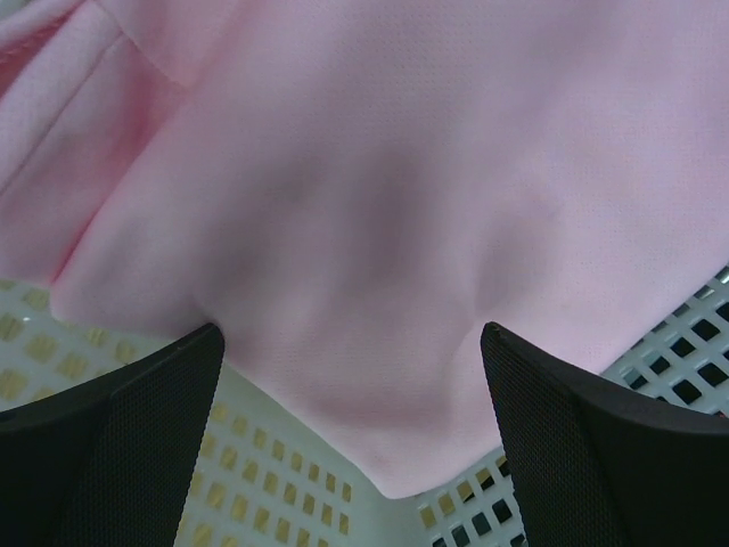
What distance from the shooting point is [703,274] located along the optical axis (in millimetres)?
156

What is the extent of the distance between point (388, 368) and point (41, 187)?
112 millimetres

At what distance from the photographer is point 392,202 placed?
0.437 ft

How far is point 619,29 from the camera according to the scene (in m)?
0.123

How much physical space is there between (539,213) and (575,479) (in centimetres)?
8.6

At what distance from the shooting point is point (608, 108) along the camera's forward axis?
5.25 inches

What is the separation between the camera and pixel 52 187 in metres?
0.103

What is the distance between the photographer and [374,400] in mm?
159

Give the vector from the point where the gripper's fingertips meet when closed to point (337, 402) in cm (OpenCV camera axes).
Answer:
(-0.4, 2.5, 0.8)

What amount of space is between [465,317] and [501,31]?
0.286 ft

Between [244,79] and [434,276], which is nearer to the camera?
[244,79]

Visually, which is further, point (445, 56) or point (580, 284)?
point (580, 284)

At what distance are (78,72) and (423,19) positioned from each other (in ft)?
0.263

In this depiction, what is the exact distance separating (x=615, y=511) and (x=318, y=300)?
0.317 ft

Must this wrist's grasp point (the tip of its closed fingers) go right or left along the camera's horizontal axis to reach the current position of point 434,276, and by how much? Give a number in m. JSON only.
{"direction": "right", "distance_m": 0.028}

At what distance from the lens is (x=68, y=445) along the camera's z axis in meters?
0.074

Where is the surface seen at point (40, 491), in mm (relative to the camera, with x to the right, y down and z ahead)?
(-50, 33, 68)

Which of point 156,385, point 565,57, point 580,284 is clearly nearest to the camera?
point 156,385

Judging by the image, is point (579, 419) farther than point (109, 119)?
No

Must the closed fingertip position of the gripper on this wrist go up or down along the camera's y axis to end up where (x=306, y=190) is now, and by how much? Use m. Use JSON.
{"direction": "up", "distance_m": 0.044}

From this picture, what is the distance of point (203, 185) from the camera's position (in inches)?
4.70

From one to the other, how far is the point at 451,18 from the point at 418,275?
0.239ft

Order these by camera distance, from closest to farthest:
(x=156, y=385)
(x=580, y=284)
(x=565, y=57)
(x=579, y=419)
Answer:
(x=579, y=419) → (x=156, y=385) → (x=565, y=57) → (x=580, y=284)

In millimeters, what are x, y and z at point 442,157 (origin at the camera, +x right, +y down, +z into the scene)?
(22, -34, 130)

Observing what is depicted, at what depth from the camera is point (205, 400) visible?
13.4 cm

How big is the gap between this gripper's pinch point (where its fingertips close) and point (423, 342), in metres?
0.026

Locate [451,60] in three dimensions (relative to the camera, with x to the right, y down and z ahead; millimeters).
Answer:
(22, -56, 116)
